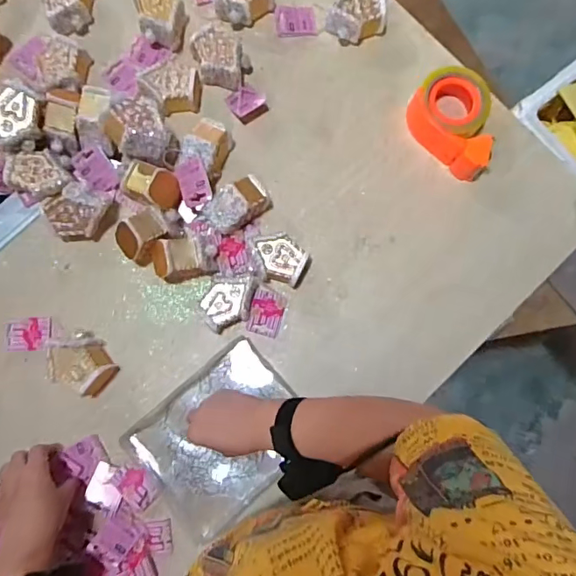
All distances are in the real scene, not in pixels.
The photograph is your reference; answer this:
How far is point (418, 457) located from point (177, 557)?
0.414 meters

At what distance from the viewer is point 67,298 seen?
0.690 metres

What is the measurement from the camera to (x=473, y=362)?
4.789 ft

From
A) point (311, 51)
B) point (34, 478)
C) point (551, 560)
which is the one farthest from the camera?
point (311, 51)

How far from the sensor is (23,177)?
0.658m

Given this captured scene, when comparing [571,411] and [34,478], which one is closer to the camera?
[34,478]

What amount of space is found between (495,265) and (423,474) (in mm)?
409

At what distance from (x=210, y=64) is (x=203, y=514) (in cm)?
60.7

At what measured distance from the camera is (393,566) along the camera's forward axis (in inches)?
10.79

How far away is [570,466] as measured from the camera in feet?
4.410

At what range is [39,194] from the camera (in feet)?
2.190

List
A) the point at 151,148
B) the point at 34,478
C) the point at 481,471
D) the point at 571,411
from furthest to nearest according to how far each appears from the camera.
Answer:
the point at 571,411 → the point at 151,148 → the point at 34,478 → the point at 481,471

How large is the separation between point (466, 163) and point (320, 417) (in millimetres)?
398

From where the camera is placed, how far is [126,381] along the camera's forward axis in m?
0.677

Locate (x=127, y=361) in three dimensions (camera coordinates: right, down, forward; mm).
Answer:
(-222, 102, 682)

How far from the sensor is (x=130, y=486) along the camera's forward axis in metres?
0.645

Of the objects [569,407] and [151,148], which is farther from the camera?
[569,407]

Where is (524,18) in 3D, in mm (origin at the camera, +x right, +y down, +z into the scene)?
(761, -865, 1583)

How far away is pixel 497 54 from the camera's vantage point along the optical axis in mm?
1621

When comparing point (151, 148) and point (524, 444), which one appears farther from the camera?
point (524, 444)

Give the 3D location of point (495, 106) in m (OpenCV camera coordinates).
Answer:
(0.310, -0.271, 0.734)

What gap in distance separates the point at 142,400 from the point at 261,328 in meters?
0.189

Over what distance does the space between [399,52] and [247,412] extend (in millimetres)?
566
